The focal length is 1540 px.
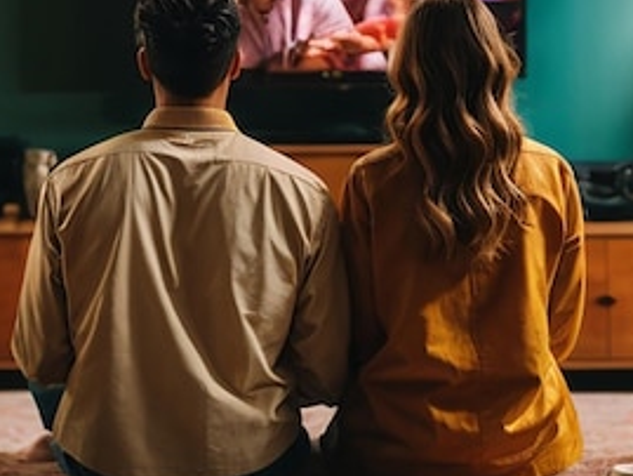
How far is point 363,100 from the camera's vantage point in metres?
5.49

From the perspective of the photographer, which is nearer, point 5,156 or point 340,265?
point 340,265

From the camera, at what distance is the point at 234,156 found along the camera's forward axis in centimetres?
293

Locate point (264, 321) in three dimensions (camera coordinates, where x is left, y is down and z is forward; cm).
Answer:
(10, 16, 295)

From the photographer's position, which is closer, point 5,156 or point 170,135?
point 170,135

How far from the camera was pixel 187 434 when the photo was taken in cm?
294

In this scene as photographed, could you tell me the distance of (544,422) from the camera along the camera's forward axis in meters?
3.09

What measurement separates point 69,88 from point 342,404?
106 inches

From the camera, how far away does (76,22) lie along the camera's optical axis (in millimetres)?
5523

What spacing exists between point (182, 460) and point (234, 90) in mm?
2594

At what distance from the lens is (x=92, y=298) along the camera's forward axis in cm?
292

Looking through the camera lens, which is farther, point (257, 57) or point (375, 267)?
point (257, 57)

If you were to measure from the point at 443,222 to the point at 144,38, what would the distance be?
68cm

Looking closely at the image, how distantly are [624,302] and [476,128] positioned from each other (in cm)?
219

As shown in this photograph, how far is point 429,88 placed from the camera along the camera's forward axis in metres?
2.96

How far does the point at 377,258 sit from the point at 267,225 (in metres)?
0.24

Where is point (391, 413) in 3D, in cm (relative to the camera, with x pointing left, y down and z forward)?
(-15, 34, 304)

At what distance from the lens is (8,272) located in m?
4.98

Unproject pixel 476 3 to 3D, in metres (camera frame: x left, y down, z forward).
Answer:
(-0.31, -0.46, 2.99)

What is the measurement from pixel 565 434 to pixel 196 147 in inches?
38.0

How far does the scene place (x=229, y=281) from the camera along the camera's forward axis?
9.52 ft
